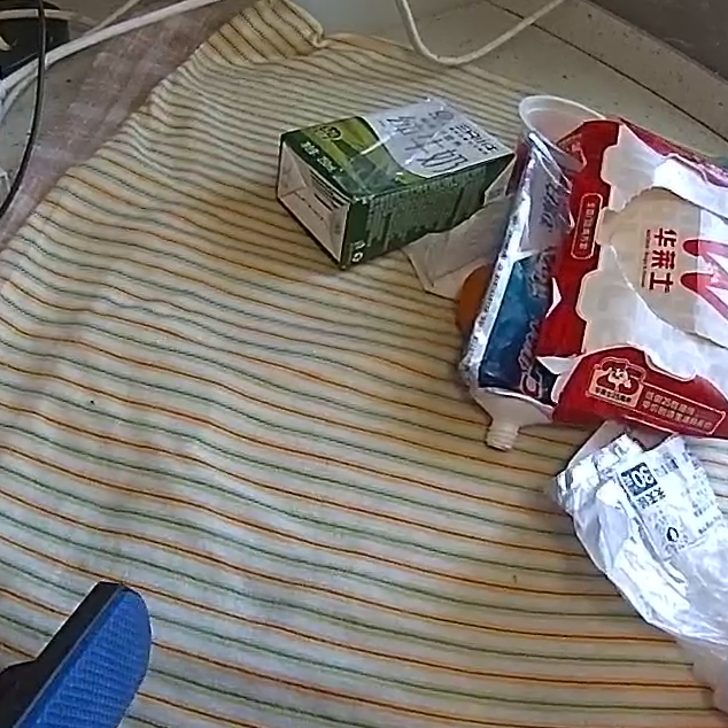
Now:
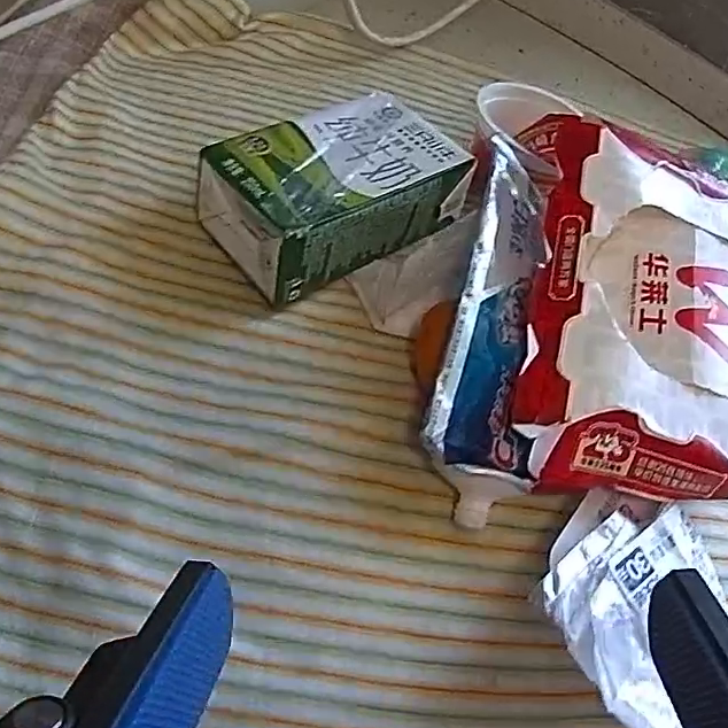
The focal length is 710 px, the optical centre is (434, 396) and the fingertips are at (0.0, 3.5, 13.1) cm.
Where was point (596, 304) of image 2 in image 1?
[610, 262]
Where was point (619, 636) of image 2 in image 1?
[621, 525]
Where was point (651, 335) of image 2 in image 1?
[659, 293]
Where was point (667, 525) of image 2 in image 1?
[671, 450]
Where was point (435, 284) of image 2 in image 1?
[479, 255]
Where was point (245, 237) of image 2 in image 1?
[317, 207]
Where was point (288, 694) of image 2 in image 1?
[334, 569]
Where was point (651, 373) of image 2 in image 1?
[657, 321]
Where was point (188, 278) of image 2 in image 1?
[268, 241]
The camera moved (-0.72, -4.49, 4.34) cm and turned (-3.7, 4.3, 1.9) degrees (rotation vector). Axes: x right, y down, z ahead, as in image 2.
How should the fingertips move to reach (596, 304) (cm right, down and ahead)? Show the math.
In image 1: (610, 262)
Lens distortion: small
With the camera's turn undone = (610, 262) rotated by (3.7, -4.3, -1.9) degrees = (551, 211)
Parallax in y = 211 - 304 = -93 px
Pixels from centre = 211 - 396 = -185 px
Depth = (focal length * move down - pixels from centre * move ahead) / parallax = (710 * (-4.49) - (-185) * 4.34) / (-93) = (-3187.9 - (-802.9)) / (-93) = -2385 / (-93) = 25.6 cm
Right of the camera ≈ 6.0 cm
Down from the camera ≈ -3.4 cm
From the fingertips = (right, down, depth) - fingertips = (6.0, -3.4, 25.6) - (0.0, 3.5, 13.1) = (6.0, -6.9, 12.5) cm
If I closed now, would that point be between the fingertips? no
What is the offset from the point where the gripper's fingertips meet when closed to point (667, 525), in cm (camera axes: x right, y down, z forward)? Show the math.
In image 1: (671, 450)
Lens distortion: small
With the camera's turn undone = (671, 450) rotated by (3.7, -4.3, -1.9) degrees = (613, 397)
Parallax in y = 397 - 525 = -128 px
Pixels from centre = 397 - 396 = 1 px
Depth = (focal length * move down - pixels from centre * move ahead) / parallax = (710 * (-4.49) - 1 * 4.34) / (-128) = (-3187.9 - 4.34) / (-128) = -3192.24 / (-128) = 24.9 cm
Right of the camera ≈ 8.6 cm
Down from the camera ≈ 4.8 cm
From the fingertips = (right, down, depth) - fingertips = (8.6, 4.8, 24.9) - (0.0, 3.5, 13.1) = (8.6, 1.3, 11.8) cm
If I closed now, would that point be between the fingertips? no
